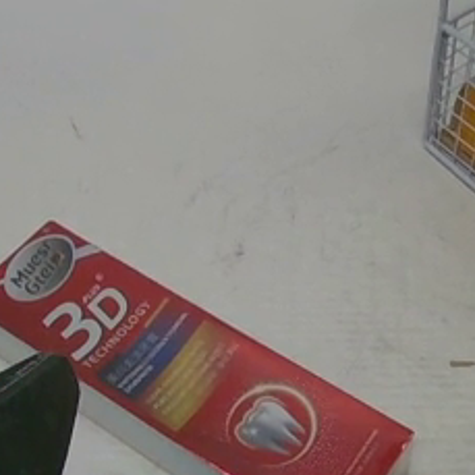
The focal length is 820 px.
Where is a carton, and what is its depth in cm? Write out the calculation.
Location: (283, 449)
Edges: (143, 455), (224, 324)
Size in pixels = sqrt((224 - 143)^2 + (455 - 324)^2) = 154 px
Physical size: about 6.3 cm
Depth = focal length * physical size / size in pixels = 820 * 6.3 / 154 = 33.5 cm
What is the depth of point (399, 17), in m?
0.52
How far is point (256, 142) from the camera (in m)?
0.46
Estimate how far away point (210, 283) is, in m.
0.40
